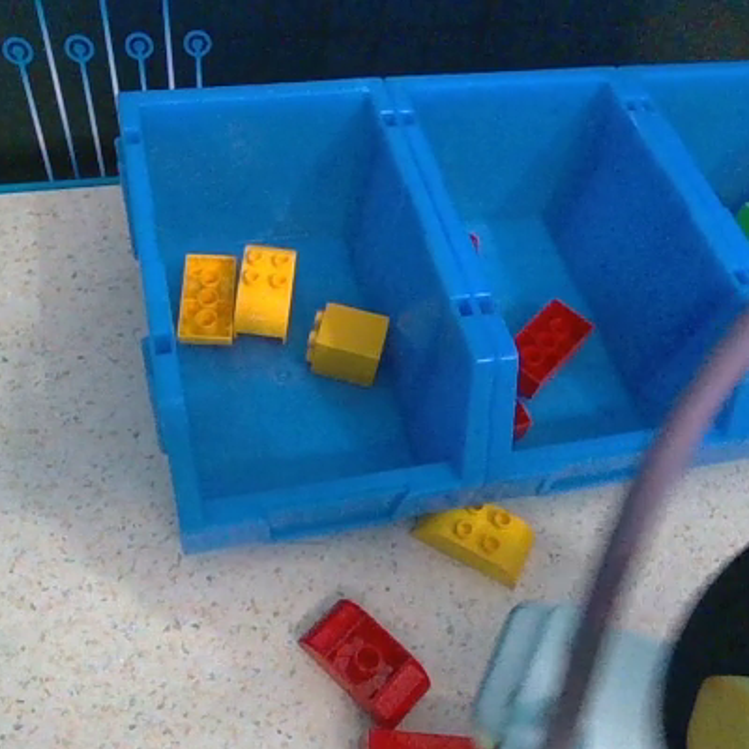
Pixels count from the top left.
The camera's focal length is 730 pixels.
Q1. How long is the yellow lego located at column 484, row 538 (metres)? A rough figure will do.
A1. approximately 0.05 meters

Q2. Would the yellow brick located at column 266, row 272 make it through a 0.07 meters-wide passage?
A2. yes

Q3. Which one is less deep in the scene, the red lego located at column 375, row 669 or the yellow brick located at column 266, row 272?
A3. the red lego

Q4. How long is the red lego located at column 375, row 669 please (metres)? A rough figure will do.
A4. approximately 0.06 meters

Q5. What's the biggest dimension of the yellow brick located at column 266, row 272 (metres)? A rough figure will do.
A5. approximately 0.06 meters

Q6. Tell me how wide the red lego located at column 375, row 669 is. Answer in metres. A rough figure will do.
A6. approximately 0.03 meters

